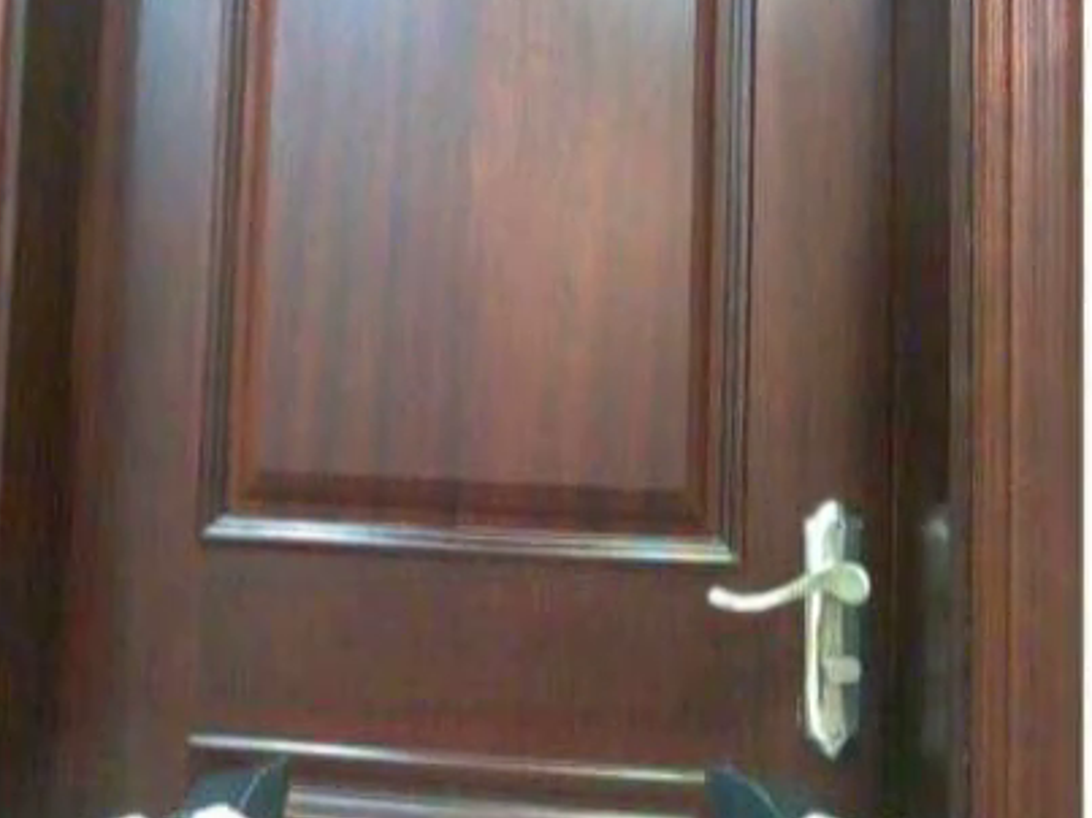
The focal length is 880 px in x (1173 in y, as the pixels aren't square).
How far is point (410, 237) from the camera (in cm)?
74.8
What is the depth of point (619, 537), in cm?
72.0
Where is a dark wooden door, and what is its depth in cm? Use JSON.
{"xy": [486, 291], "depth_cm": 74.0}
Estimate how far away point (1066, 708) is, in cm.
57.3
